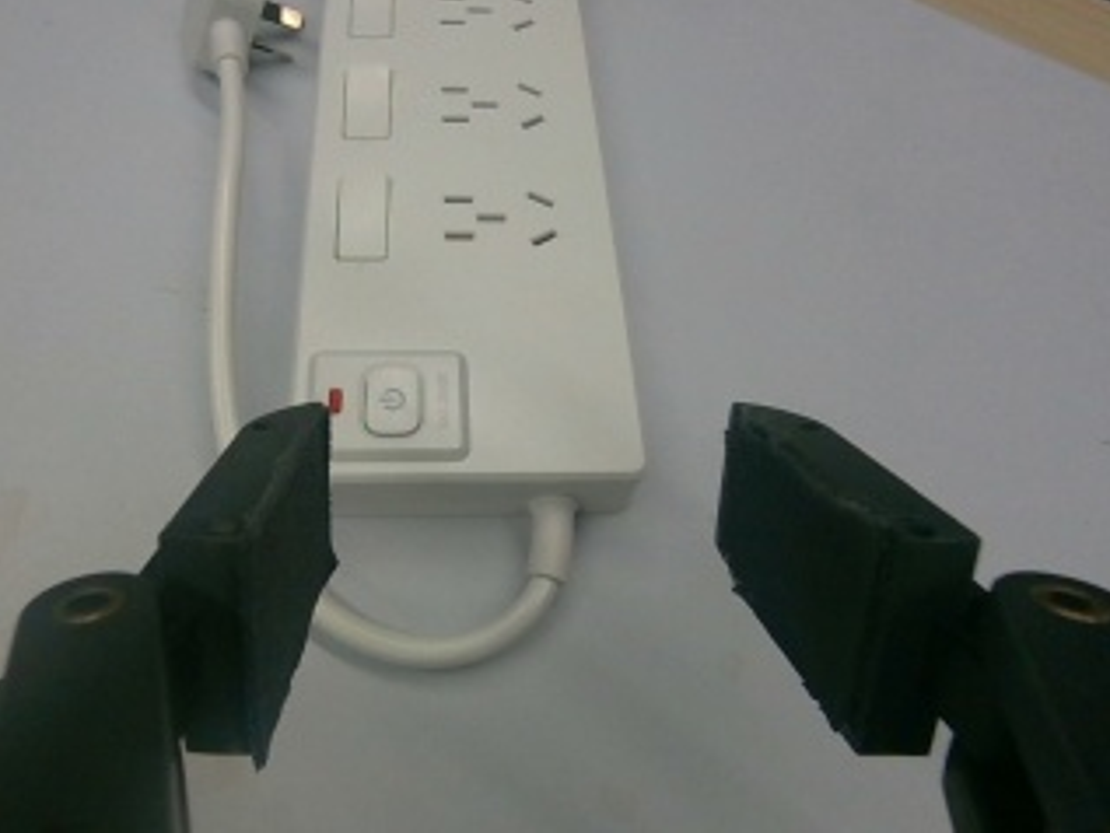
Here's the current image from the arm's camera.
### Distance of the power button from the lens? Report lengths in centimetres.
18 centimetres

